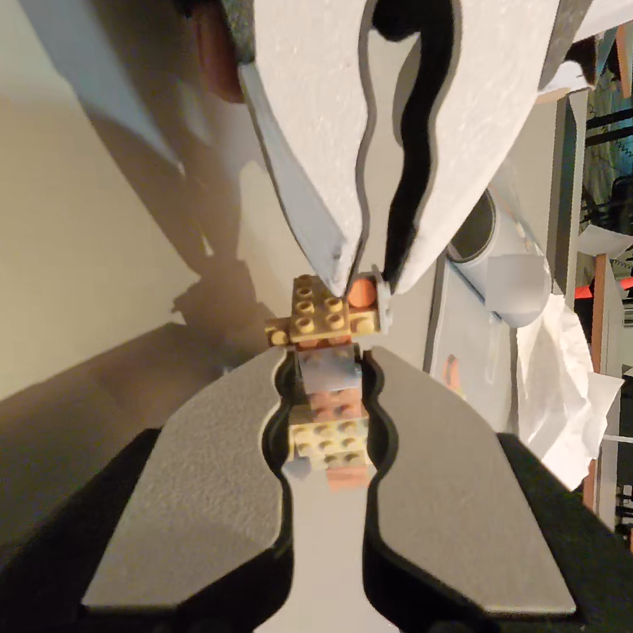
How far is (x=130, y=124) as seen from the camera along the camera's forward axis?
146 mm

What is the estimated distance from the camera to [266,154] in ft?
0.363

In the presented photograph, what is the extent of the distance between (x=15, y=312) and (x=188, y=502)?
0.072 metres

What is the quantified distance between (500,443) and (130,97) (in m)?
0.138

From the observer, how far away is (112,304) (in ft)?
0.444

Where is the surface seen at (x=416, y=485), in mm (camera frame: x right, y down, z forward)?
(18, 30, 78)

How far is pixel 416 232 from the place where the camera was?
0.117 m

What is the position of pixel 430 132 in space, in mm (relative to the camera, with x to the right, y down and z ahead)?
(26, -39, 110)

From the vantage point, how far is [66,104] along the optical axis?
132 millimetres

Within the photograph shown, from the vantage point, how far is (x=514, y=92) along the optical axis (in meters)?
0.111

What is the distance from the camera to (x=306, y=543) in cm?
19.0

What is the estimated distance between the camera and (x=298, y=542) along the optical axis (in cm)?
18.6

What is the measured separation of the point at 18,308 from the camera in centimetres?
11.6

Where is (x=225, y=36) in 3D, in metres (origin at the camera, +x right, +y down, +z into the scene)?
(-0.020, -0.061, 0.117)
